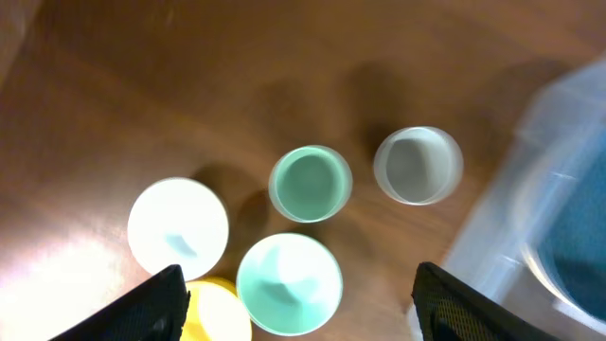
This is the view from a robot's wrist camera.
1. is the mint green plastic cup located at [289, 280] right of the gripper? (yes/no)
no
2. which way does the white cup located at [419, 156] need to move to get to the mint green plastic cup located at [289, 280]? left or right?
left
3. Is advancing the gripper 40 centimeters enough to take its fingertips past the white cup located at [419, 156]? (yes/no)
yes
